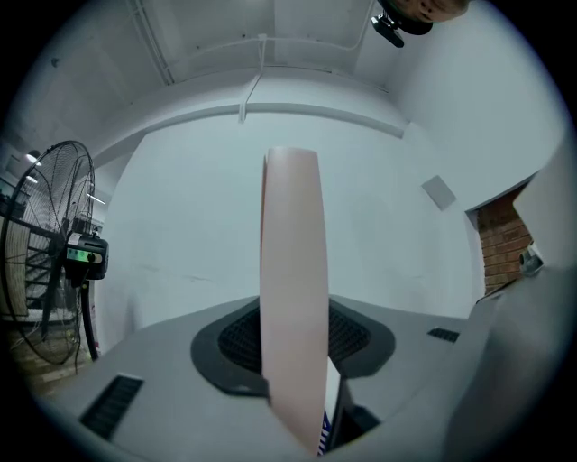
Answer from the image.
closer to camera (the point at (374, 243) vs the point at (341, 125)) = point at (374, 243)
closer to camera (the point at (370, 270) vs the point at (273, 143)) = point at (370, 270)
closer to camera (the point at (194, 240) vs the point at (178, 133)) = point at (194, 240)
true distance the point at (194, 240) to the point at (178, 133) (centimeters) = 89
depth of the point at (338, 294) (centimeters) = 48
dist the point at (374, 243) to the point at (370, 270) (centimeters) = 12
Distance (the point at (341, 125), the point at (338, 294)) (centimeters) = 101
